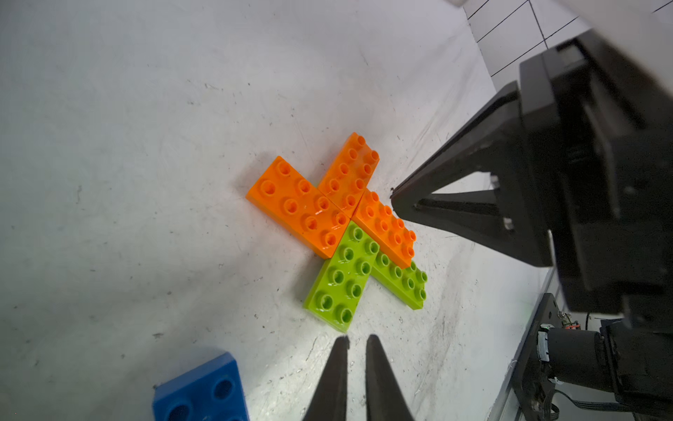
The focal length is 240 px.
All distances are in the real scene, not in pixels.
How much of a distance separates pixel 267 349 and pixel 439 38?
0.458 m

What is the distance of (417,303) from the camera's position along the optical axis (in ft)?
0.640

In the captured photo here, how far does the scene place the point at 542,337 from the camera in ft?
1.051

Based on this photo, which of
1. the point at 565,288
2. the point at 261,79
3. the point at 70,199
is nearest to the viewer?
the point at 565,288

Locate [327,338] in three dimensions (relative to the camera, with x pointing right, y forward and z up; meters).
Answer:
(-0.011, 0.159, -0.080)

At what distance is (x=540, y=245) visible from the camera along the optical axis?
3.84 inches

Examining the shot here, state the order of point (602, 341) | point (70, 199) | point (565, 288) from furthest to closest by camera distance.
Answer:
1. point (602, 341)
2. point (70, 199)
3. point (565, 288)

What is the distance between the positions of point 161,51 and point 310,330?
18.3 cm

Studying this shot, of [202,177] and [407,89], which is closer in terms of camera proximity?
[202,177]

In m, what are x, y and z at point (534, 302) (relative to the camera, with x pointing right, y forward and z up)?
(0.294, 0.365, -0.133)

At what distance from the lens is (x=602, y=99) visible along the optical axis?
7.2 cm

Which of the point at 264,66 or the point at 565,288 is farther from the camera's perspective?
the point at 264,66

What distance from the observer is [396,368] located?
18.6cm

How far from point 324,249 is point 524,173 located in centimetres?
10.8

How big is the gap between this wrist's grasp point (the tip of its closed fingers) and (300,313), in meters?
0.064

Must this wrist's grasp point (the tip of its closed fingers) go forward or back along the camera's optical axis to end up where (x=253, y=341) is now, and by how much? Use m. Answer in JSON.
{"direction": "forward", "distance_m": 0.038}

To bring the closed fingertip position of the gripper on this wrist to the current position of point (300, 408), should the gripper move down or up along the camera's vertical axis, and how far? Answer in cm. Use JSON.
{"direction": "down", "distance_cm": 5.9}

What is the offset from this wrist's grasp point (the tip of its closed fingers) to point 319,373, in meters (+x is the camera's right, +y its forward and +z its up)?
(-0.016, 0.056, -0.047)

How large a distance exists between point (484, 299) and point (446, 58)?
340 mm

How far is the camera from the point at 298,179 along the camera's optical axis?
14.9cm

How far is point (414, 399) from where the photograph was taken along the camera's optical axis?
19.1 centimetres

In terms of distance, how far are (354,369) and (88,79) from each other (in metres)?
0.218

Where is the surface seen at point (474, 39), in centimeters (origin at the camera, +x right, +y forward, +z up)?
(26.8, 48.8, 33.2)

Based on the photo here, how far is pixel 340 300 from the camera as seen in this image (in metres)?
0.149

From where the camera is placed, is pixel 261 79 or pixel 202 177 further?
pixel 261 79

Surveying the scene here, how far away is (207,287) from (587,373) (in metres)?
0.417

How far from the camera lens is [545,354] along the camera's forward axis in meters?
0.310
